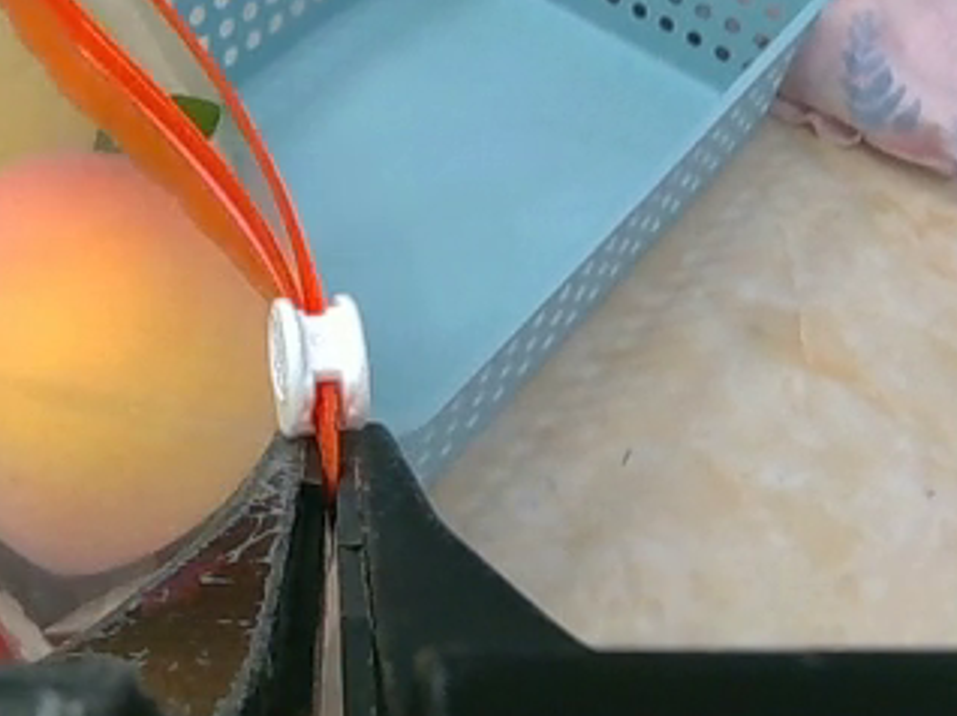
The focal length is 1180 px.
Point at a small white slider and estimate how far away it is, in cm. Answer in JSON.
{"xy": [314, 347], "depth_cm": 13.6}
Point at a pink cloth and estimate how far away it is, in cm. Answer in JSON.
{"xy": [943, 55], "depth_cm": 52.0}
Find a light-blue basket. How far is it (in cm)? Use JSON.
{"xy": [486, 91], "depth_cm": 54.1}
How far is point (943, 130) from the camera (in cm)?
49.1
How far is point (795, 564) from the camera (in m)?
0.410
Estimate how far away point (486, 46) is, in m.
0.559
